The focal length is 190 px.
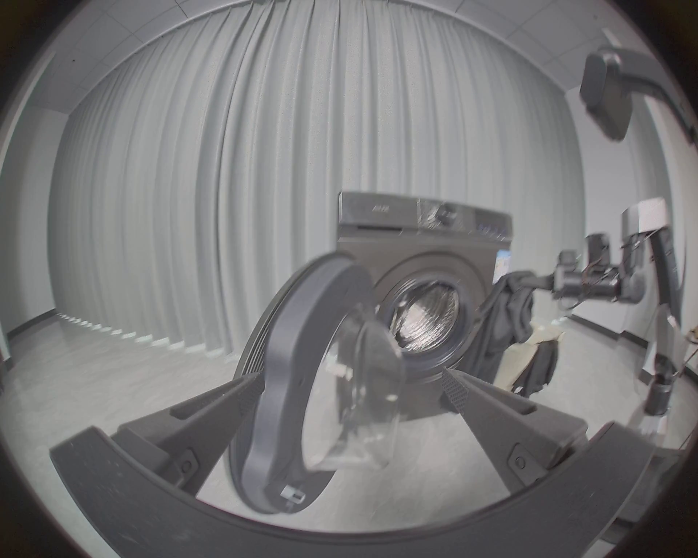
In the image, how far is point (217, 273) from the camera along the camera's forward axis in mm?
923

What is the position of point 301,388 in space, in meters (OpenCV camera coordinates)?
(-0.045, 0.107, 0.163)

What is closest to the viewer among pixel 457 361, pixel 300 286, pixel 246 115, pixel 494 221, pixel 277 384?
pixel 277 384

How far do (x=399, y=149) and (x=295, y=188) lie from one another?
0.60m

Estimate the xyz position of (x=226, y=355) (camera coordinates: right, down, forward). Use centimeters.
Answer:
(-75.5, 48.0, 99.6)

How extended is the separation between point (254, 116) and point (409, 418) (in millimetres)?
1655

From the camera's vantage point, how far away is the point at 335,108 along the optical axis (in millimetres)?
824

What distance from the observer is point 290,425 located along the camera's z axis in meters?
0.15

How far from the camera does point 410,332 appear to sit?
2.893ft

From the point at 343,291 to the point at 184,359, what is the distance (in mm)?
1304

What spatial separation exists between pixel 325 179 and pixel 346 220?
23.17 inches

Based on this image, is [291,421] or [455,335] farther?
[455,335]

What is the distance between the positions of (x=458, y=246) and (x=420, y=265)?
0.13 meters

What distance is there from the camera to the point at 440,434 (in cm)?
57.9

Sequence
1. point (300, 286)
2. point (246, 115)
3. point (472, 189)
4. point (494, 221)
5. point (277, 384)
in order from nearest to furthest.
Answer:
1. point (277, 384)
2. point (300, 286)
3. point (494, 221)
4. point (246, 115)
5. point (472, 189)

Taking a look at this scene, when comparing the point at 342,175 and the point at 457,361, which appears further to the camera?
the point at 342,175

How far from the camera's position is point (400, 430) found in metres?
0.62

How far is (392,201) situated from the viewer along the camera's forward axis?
1.543 feet

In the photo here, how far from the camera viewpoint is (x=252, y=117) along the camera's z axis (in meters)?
0.77

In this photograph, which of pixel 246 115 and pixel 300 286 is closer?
pixel 300 286

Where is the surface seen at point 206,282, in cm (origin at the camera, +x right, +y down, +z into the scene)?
(-81.6, 2.9, 93.1)

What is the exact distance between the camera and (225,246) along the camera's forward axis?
2.951ft

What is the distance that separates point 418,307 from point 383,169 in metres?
0.76
